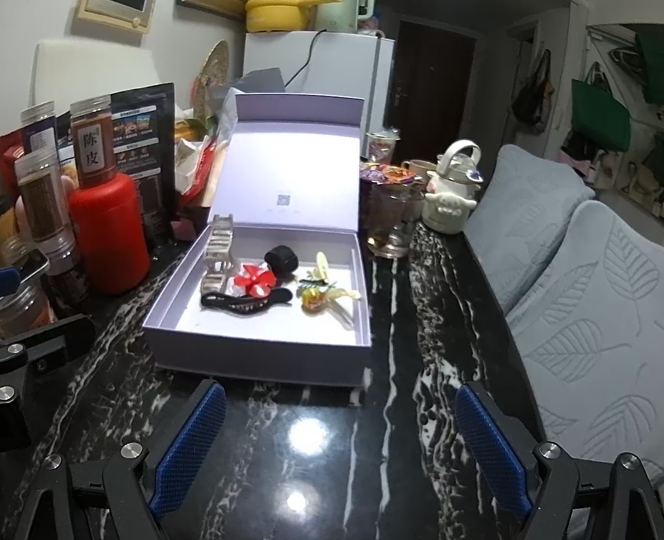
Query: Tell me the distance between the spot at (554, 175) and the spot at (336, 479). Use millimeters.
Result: roughly 862 millimeters
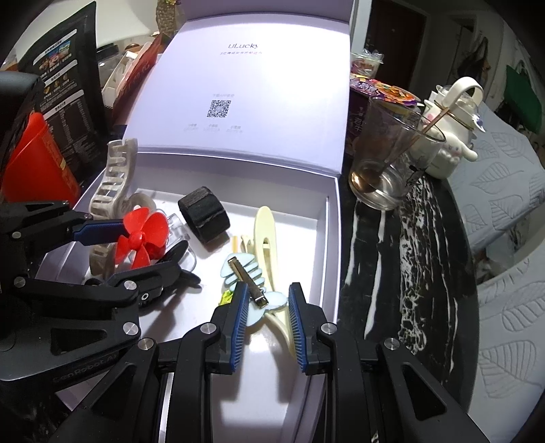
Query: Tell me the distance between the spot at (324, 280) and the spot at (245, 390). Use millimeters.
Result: roughly 95 millimeters
